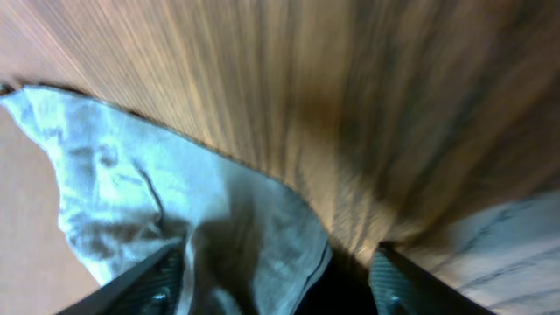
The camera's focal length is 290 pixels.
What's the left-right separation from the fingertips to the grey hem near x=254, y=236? 0.9 centimetres left
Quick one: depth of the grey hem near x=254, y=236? approximately 11.1 centimetres
